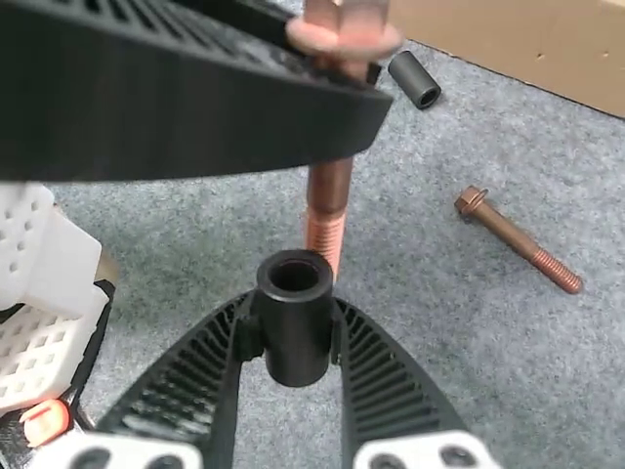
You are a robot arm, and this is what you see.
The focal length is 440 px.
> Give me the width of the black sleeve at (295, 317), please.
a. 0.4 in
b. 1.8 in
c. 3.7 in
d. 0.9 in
d
